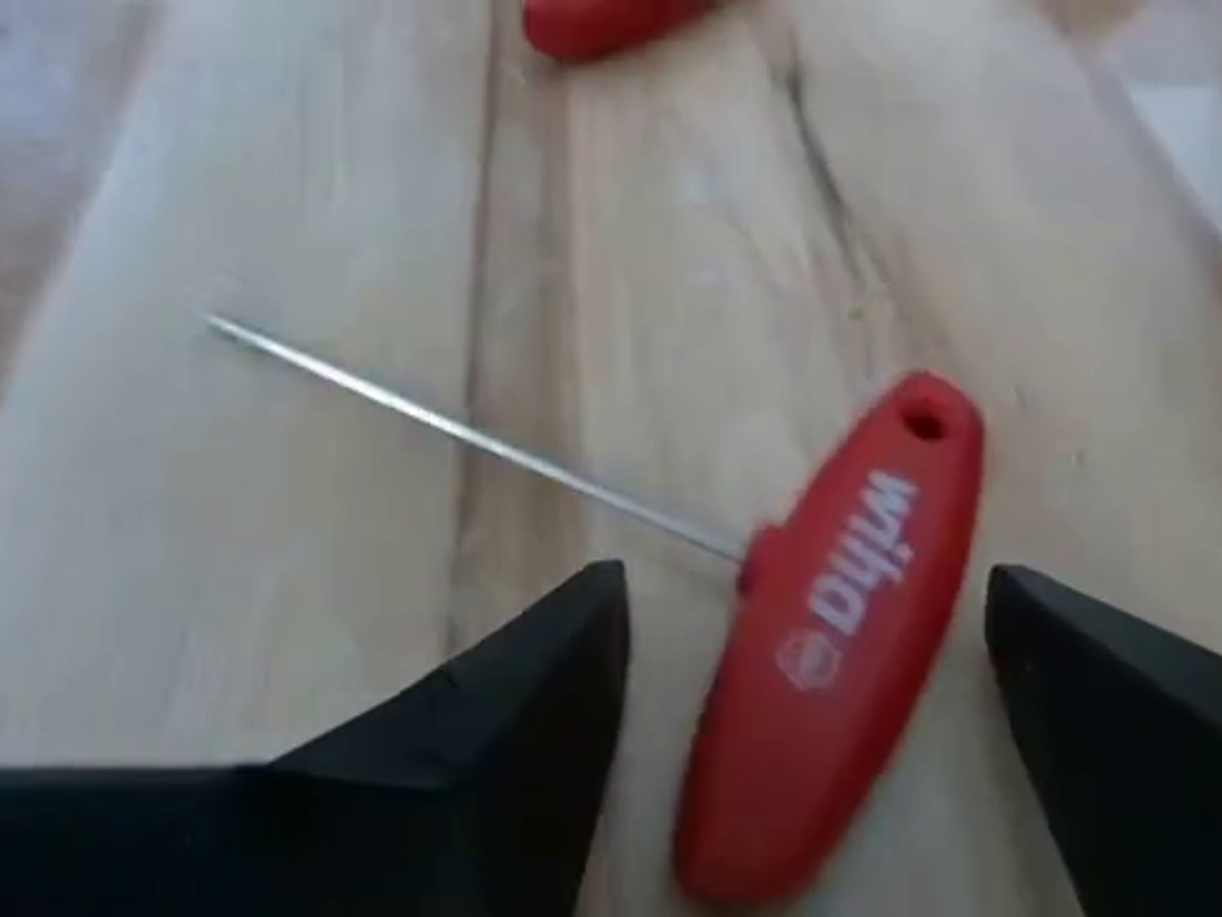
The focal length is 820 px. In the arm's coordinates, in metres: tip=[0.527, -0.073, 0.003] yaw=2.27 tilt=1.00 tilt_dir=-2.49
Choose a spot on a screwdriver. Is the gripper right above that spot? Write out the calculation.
Screwdriver: pixel (854, 569)
Spot straight below the gripper: (806, 607)
Offset right in the image: about 0.004 m
Offset up in the image: about 0.000 m
Image right, in the arm's axes = (cos(yaw), sin(yaw)) = (cos(2.27), sin(2.27)) = (-0.644, 0.765)
Image up, in the arm's axes = (-sin(yaw), cos(yaw)) = (-0.765, -0.644)
Move = offset right * image right + offset up * image up = 0.004 * (-0.644, 0.765) + 0.000 * (-0.765, -0.644) = (-0.003, 0.003) m
Goal = tip + move = (0.527, -0.073) + (-0.003, 0.003) = (0.524, -0.070) m
Length of the move = sqrt((-0.003)^2 + 0.003^2) = 0.004 m
Lined up (within 0.02 m)? 0.004 < 0.02, so yes
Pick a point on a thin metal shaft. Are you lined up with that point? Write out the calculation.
Thin metal shaft: pixel (243, 332)
Spot straight below the gripper: (806, 607)
Offset right in the image: about -0.090 m
Offset up in the image: about 0.045 m
Image right, in the arm's axes = (cos(yaw), sin(yaw)) = (cos(2.27), sin(2.27)) = (-0.644, 0.765)
Image up, in the arm's axes = (-sin(yaw), cos(yaw)) = (-0.765, -0.644)
Move = offset right * image right + offset up * image up = -0.090 * (-0.644, 0.765) + 0.045 * (-0.765, -0.644) = (0.024, -0.098) m
Goal = tip + move = (0.527, -0.073) + (0.024, -0.098) = (0.551, -0.171) m
Length of the move = sqrt(0.024^2 + (-0.098)^2) = 0.101 m
Lined up (within 0.02 m)? 0.101 >= 0.02, so no
